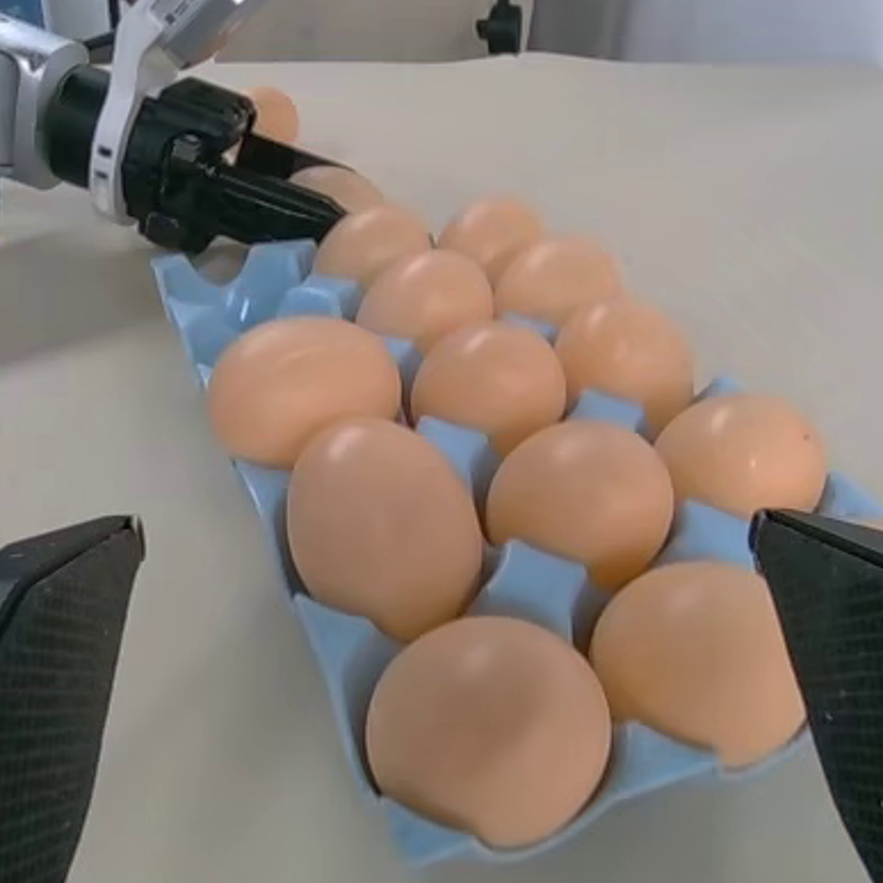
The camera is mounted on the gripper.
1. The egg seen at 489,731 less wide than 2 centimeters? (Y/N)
N
